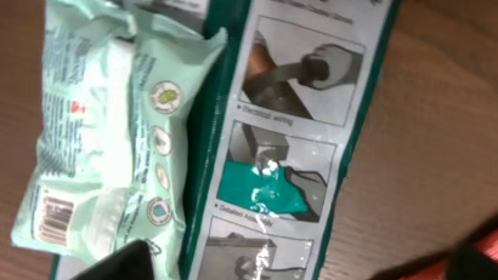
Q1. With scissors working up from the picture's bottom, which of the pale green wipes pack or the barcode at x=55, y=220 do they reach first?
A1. the barcode

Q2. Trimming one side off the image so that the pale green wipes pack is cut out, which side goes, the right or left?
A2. left

